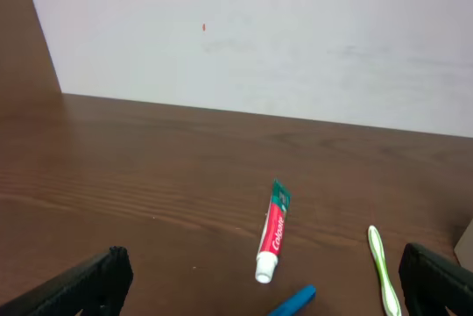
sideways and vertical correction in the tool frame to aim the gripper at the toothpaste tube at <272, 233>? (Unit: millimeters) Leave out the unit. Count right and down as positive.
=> [15, 133]
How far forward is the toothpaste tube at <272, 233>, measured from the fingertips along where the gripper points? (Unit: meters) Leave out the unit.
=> 0.168
